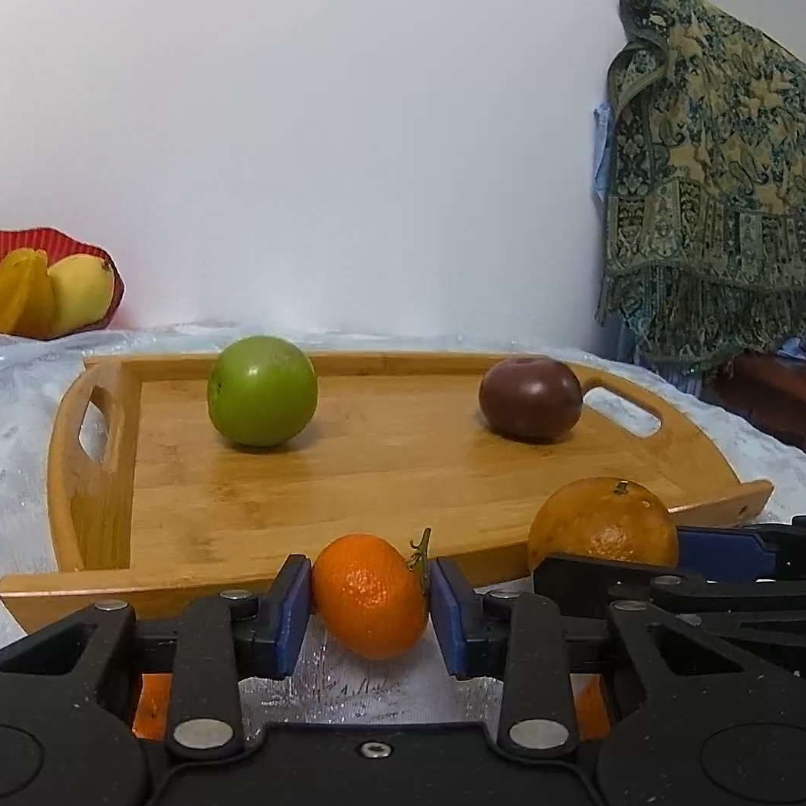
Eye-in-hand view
Which way should the wrist shift in the image, left or right, to go from hovering above the dark brown fruit located at (528, 394) to hovering above the patterned throw?
Right.
Suppose a fan blew on the patterned throw from the side that faces away from the centre of the picture. Which way would it get pushed, right or left?
Left.
Would the dark brown fruit located at (528, 394) need a longer hook than the patterned throw to pull it in to the camera?
No.
If the image is split into two equal columns numbered 0 and 1 from the left, which holds the dark brown fruit located at (528, 394), column 1 or column 0?
Column 1.
